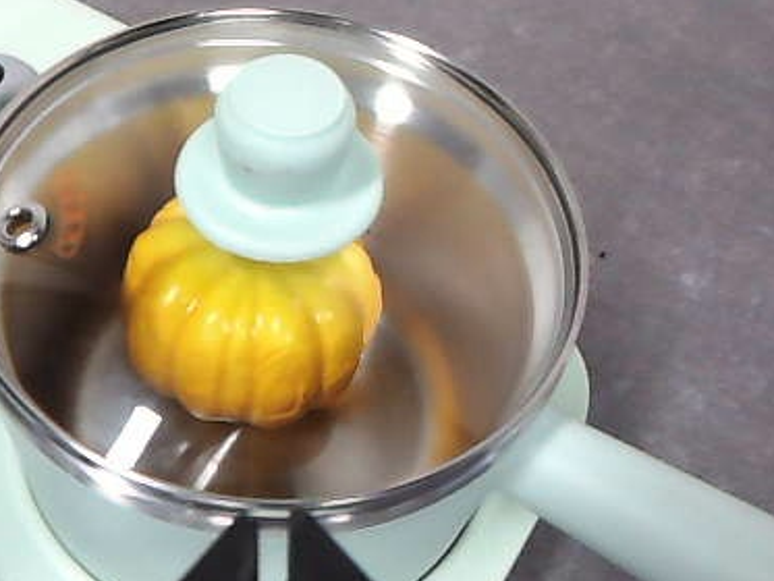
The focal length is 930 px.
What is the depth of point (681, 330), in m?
0.402
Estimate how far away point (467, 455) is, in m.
0.202
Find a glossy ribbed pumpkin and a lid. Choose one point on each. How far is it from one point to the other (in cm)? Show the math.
Glossy ribbed pumpkin: at (256, 343), depth ~ 26.9 cm
Lid: at (472, 241), depth ~ 26.6 cm
Offset in the image plane ~ 6.8 cm
Depth offset = 26.9 - 26.6 = 0.3 cm
Total distance = sqrt(offset in the image plane**2 + depth offset**2) = sqrt(6.8**2 + 0.3**2) = 6.8 cm
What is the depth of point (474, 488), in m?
0.217
